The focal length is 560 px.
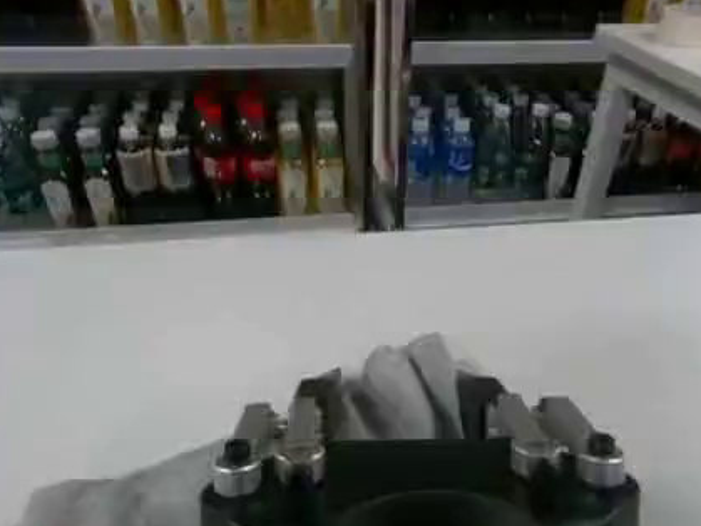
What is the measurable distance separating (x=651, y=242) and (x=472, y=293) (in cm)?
10.8

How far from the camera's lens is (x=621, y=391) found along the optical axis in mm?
194

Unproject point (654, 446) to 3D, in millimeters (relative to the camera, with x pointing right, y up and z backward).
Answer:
(101, -61, -175)

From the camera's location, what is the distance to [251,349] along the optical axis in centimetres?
20.8

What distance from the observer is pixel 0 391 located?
19.2 cm

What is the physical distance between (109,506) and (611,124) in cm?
88.1

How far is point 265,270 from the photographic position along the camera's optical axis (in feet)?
0.81

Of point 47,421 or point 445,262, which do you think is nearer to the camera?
point 47,421

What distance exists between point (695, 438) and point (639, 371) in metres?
0.03

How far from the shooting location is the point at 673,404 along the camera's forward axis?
18.9cm

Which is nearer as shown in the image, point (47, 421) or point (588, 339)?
point (47, 421)

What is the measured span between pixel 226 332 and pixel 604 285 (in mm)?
164

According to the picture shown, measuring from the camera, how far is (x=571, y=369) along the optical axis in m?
0.20

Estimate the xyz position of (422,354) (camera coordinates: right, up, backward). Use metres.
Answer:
(0.026, -0.033, -0.199)

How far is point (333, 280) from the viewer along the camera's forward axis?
0.788ft

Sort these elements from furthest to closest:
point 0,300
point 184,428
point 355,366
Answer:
point 0,300
point 355,366
point 184,428

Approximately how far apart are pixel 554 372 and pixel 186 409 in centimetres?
13.1

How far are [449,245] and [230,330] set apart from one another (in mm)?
110

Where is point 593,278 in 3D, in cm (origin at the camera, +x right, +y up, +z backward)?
(11.0, -0.7, -24.4)

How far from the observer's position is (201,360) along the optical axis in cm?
20.3

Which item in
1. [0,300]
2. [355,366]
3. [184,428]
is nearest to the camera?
[184,428]

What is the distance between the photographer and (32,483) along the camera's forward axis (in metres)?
0.17

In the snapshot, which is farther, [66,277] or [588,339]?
[66,277]
